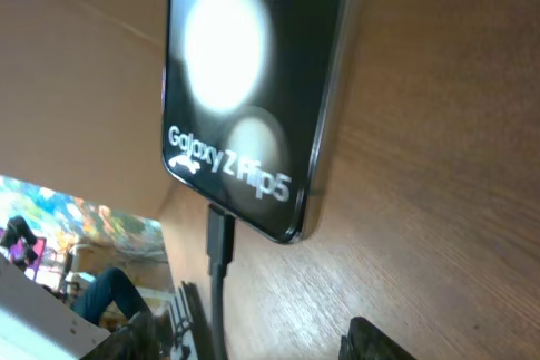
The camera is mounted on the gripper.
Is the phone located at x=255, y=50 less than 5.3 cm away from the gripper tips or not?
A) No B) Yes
A
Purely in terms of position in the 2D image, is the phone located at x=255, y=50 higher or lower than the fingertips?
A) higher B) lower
A
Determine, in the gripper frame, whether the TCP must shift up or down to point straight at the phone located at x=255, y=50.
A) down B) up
B
